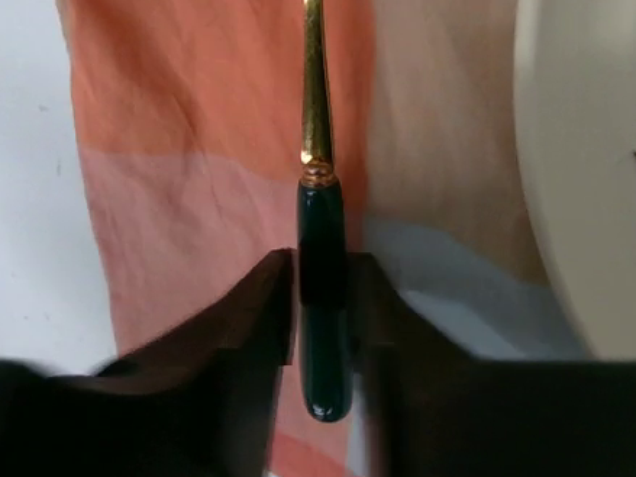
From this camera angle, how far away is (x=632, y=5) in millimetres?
89

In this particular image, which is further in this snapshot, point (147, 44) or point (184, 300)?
point (184, 300)

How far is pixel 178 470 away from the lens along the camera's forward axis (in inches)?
2.48

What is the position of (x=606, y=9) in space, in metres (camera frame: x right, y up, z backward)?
(0.048, 0.038, -0.089)

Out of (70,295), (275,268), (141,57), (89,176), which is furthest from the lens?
(70,295)

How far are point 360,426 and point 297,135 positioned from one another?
0.10 m

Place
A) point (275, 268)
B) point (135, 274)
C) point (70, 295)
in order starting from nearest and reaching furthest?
point (275, 268)
point (135, 274)
point (70, 295)

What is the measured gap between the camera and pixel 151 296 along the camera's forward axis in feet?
0.70

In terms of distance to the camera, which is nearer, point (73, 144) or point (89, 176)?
point (89, 176)

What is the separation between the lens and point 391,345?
0.286 feet

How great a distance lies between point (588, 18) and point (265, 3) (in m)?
0.07

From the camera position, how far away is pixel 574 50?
0.290 feet

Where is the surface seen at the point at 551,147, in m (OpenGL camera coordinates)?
(0.038, 0.015, -0.091)

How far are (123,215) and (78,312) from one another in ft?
0.37

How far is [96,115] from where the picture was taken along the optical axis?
172 millimetres

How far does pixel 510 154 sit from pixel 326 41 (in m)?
0.05

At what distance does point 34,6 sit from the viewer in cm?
19.3

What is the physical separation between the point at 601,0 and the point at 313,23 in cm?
5.6

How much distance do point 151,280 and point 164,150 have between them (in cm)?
5.7

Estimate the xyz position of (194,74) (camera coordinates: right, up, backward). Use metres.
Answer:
(-0.033, 0.044, -0.151)

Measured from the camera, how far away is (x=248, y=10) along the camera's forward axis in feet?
0.43

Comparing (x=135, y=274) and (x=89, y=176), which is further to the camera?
(x=135, y=274)

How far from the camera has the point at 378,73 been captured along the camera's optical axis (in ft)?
0.40
